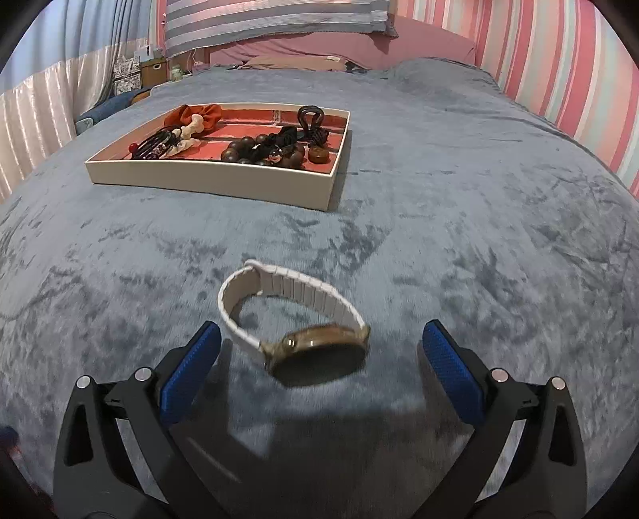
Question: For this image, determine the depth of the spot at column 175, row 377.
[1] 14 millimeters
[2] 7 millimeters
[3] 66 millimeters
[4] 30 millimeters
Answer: [3] 66 millimeters

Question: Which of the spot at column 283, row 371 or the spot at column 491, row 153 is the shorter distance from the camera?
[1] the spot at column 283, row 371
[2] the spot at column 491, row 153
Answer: [1] the spot at column 283, row 371

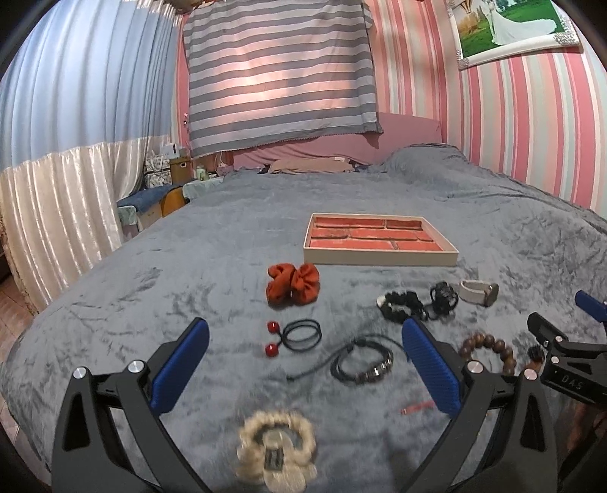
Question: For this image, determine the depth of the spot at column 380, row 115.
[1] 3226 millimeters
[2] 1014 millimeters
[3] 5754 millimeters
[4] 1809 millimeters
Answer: [4] 1809 millimeters

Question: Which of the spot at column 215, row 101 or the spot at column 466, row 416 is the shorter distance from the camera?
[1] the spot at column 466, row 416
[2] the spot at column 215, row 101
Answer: [1] the spot at column 466, row 416

